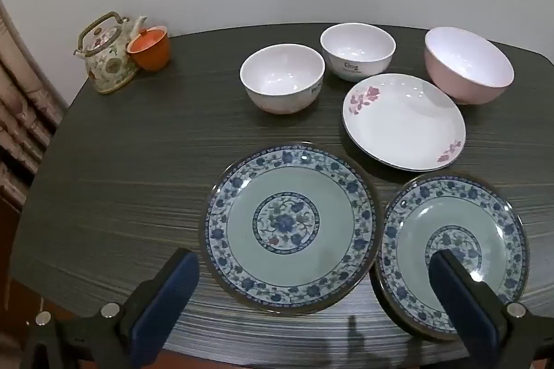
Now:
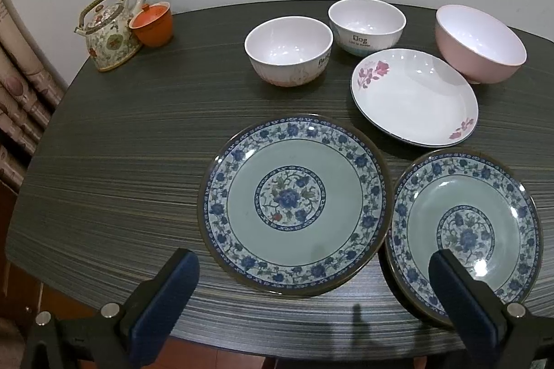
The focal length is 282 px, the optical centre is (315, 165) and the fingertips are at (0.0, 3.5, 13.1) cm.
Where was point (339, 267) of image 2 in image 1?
[333, 287]
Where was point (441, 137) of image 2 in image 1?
[430, 161]
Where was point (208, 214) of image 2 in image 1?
[209, 238]
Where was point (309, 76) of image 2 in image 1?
[303, 104]
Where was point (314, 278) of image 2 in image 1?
[309, 298]
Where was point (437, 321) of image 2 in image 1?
[426, 334]
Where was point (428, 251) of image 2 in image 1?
[417, 270]
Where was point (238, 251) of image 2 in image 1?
[238, 273]
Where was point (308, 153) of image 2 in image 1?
[302, 180]
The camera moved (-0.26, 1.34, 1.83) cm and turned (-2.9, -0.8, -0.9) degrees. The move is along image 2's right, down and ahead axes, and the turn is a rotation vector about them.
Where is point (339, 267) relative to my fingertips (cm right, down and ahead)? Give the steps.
In image 1: (333, 287)
Lens distortion: small
Without the rotation = (333, 287) rotated by (2.9, 0.8, 0.9) degrees = (335, 271)
Disparity in x = 335 - 339 = -4 px, too small to triangulate
Estimated depth ~ 23.4 cm
Right of the camera ~ 2.1 cm
Down from the camera ~ 8.9 cm
Offset = (right, down, depth) - fingertips = (2.1, 8.9, 23.4) - (0.0, 3.5, 13.1) = (2.1, 5.4, 10.3) cm
Is that point where the fingertips would close? no
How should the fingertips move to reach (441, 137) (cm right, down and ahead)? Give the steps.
In image 1: (430, 161)
Lens distortion: too large to triangulate
Estimated depth ~ 31.1 cm
Right of the camera ~ 15.0 cm
Down from the camera ~ -3.3 cm
Offset = (right, down, depth) - fingertips = (15.0, -3.3, 31.1) - (0.0, 3.5, 13.1) = (15.0, -6.8, 18.0) cm
Is that point where the fingertips would close? no
